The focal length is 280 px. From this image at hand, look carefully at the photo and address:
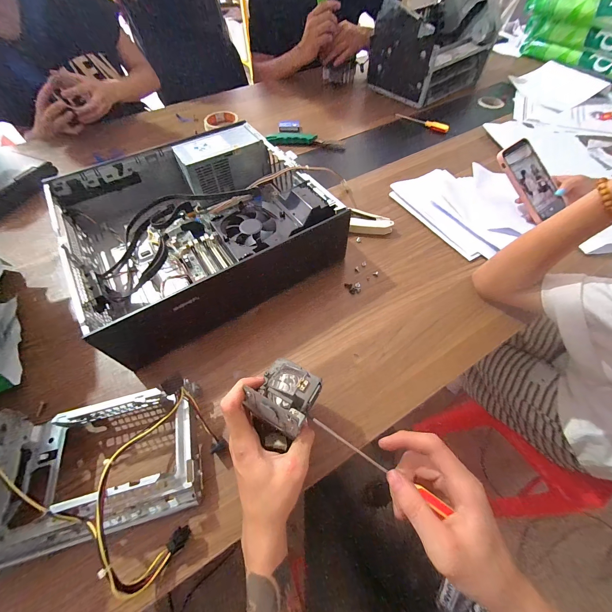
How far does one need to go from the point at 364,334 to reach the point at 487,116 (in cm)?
88.3

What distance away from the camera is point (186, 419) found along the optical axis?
0.32 metres

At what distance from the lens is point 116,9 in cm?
84.0

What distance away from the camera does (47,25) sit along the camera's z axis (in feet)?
2.46

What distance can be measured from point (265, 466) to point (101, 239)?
0.50m

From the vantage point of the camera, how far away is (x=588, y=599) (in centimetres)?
79.3

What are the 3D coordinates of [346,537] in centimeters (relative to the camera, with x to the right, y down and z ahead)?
(6.3, 36.1, 43.3)

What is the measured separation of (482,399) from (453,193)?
478mm

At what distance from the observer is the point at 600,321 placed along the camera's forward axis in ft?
1.12

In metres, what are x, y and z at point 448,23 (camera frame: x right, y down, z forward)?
(0.455, -0.899, 0.883)

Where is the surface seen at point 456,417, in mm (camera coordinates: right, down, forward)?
(575, 425, 1061)

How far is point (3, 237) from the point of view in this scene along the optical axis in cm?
43.7

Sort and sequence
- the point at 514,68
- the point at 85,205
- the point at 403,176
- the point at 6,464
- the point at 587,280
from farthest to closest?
the point at 514,68
the point at 403,176
the point at 85,205
the point at 587,280
the point at 6,464

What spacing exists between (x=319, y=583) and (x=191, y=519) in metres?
0.26

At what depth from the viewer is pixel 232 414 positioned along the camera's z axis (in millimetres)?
251

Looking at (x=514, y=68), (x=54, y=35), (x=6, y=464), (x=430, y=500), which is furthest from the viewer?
(x=514, y=68)

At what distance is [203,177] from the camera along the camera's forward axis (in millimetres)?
501

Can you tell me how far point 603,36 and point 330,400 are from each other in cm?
145.9

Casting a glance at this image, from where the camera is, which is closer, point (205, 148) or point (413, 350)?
point (413, 350)

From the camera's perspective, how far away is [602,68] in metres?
0.91

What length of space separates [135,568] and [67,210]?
520mm

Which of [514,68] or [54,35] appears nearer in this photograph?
[54,35]

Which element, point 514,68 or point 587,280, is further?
point 514,68
